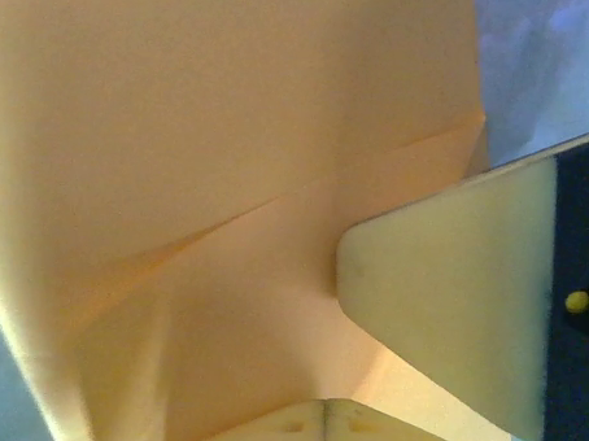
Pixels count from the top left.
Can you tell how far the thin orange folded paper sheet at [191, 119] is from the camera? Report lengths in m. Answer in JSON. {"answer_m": 0.072}
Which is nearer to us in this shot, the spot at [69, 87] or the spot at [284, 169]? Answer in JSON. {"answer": "spot at [69, 87]"}
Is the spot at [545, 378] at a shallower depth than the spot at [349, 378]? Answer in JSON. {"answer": true}
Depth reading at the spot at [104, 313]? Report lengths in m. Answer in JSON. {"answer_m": 0.068}
